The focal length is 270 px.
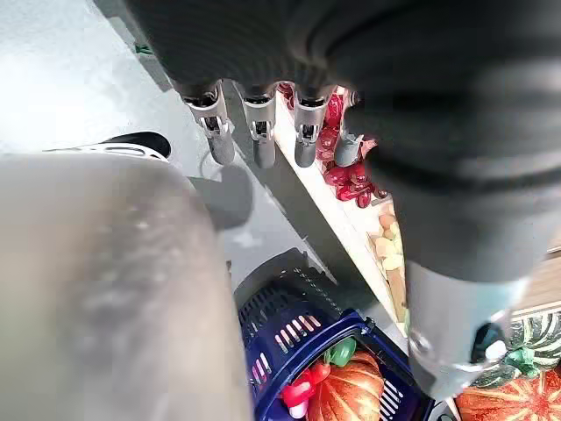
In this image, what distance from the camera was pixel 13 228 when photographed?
0.111 metres

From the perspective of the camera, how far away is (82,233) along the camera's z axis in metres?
0.120

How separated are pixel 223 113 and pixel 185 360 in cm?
12.2

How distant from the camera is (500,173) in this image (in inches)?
1.83

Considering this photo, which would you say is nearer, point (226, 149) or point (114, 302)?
point (114, 302)

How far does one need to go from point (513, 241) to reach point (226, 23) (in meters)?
0.077

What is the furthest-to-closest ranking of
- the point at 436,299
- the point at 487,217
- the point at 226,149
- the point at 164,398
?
the point at 226,149 → the point at 164,398 → the point at 436,299 → the point at 487,217

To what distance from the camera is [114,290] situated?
110mm

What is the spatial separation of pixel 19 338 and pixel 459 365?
14.1 cm

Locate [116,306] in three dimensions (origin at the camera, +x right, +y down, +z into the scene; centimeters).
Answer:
(-6.6, 3.1, 10.7)

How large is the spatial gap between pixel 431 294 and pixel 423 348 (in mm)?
26

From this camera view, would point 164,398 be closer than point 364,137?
No

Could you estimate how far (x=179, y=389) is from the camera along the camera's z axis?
10.9 centimetres

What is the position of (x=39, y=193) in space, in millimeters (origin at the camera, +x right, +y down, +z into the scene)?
(-115, -16, 127)

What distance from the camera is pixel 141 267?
0.124m

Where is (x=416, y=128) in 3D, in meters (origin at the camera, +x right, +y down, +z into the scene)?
(0.023, -0.018, 0.049)

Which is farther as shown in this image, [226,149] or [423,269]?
[226,149]

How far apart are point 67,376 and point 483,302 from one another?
0.397 feet

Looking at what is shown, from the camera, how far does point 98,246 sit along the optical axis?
0.120 metres

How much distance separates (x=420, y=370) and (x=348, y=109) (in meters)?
0.091

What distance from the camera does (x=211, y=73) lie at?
0.268 ft

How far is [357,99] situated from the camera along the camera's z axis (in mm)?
64

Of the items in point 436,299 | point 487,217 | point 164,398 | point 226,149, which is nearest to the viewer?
point 487,217
